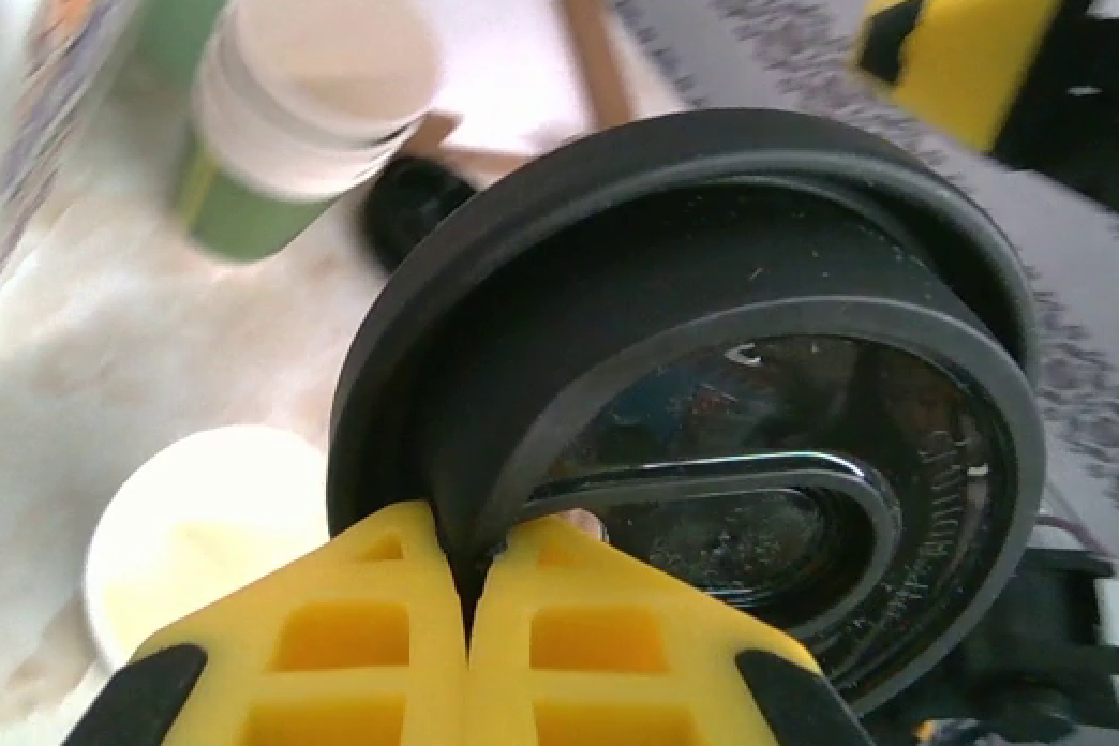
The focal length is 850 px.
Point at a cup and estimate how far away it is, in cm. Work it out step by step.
Position in the image: (318, 76)
Endpoints: (199, 63), (389, 158)
Apparent size = sqrt((389 - 199)^2 + (158 - 63)^2) = 212 px
Physical size: about 8.3 cm
Depth = focal length * physical size / apparent size = 850 * 8.3 / 212 = 33.3 cm
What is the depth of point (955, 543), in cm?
9.8
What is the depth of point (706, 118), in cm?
8.4
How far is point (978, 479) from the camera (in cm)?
9.4
